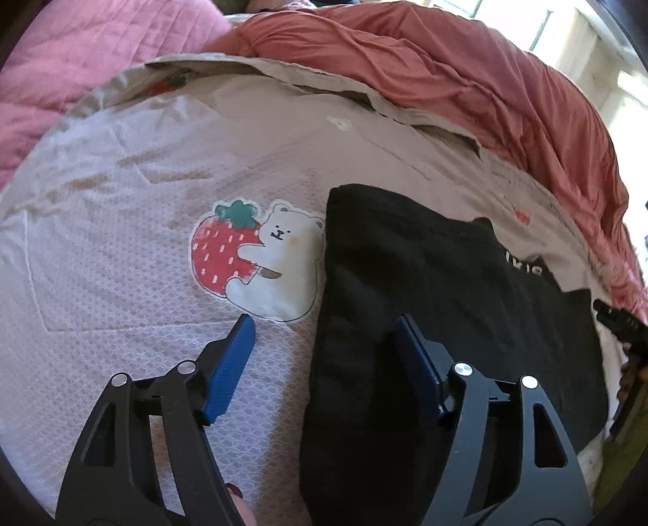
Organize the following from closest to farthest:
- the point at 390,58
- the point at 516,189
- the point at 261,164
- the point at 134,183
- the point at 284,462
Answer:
the point at 284,462 < the point at 134,183 < the point at 261,164 < the point at 390,58 < the point at 516,189

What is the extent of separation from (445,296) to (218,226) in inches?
5.82

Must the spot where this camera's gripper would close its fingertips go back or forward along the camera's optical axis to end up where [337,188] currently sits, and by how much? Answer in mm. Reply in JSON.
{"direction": "forward", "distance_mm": 35}

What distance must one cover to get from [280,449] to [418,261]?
125mm

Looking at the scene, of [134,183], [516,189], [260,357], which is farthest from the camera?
[516,189]

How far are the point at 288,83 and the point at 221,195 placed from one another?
0.258m

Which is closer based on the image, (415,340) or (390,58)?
(415,340)

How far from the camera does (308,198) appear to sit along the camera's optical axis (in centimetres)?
18.8

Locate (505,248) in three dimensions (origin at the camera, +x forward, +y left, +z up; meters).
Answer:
(0.230, -0.208, 0.012)

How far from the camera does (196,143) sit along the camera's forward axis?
19.1 centimetres

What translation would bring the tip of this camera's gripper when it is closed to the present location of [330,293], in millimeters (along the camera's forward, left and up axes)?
(0, -4, 16)

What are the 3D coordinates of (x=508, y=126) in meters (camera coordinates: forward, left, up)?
(0.385, -0.415, 0.296)

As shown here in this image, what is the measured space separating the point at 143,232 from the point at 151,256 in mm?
21

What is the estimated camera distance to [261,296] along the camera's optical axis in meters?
0.132

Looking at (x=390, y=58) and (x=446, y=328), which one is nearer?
(x=446, y=328)

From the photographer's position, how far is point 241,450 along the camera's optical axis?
0.079m

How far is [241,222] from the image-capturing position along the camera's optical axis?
15.8 cm

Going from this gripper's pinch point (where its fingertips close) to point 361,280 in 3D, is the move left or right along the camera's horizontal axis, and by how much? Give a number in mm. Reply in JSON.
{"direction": "right", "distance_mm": 21}

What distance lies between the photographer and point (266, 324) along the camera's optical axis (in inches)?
4.84

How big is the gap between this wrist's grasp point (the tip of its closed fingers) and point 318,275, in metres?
0.033

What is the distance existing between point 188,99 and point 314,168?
0.196 meters

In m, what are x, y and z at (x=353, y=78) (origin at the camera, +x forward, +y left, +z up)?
(0.353, -0.053, 0.315)

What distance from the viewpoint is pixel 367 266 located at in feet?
0.455

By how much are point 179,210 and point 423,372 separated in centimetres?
16.9

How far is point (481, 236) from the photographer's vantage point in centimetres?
17.4

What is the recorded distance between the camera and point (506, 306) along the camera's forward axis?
144mm

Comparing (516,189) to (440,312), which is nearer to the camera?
(440,312)
